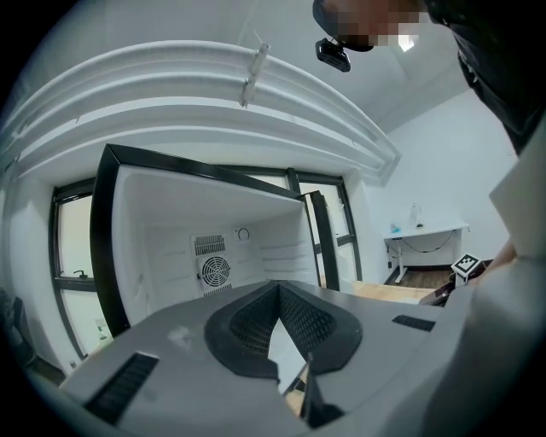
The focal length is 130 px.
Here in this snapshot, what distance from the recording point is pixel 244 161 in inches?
41.67

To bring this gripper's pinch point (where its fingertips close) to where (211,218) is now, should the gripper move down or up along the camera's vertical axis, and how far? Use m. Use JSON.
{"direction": "up", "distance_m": 0.055}

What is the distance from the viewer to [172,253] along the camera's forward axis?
24.9 centimetres

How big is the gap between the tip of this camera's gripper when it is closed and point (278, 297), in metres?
0.018

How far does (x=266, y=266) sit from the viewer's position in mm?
438

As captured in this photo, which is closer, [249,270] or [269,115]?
[249,270]

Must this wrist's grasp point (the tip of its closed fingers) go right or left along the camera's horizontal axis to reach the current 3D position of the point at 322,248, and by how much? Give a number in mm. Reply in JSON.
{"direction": "right", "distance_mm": 125}

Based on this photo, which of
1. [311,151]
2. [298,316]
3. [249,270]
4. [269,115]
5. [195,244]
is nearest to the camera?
[298,316]

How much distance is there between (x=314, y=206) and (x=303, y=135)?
1.087 metres

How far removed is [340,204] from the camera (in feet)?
5.521

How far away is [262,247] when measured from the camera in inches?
17.63

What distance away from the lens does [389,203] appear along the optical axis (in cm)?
186.6

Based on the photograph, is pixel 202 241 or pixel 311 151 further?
pixel 311 151

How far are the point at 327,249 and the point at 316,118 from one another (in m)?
1.077

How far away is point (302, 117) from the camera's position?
0.857 metres

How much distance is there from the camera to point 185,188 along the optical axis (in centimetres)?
13.6

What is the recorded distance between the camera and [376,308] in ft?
0.175

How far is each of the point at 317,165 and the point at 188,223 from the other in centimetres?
139.0

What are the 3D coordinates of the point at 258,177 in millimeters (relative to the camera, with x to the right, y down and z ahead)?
(-158, -406, 1213)

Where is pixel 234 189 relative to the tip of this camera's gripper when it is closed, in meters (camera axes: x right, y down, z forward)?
(-0.067, -0.096, 0.068)

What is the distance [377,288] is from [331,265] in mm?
503

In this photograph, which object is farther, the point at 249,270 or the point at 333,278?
the point at 249,270

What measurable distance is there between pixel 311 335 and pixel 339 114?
141.5 cm

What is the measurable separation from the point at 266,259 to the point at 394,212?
254.9cm

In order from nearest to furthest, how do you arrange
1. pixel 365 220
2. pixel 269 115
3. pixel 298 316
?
pixel 298 316
pixel 269 115
pixel 365 220

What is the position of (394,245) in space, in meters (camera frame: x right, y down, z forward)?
(1.818, 0.406, 1.531)

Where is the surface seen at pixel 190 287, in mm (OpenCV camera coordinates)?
(-207, 168, 261)
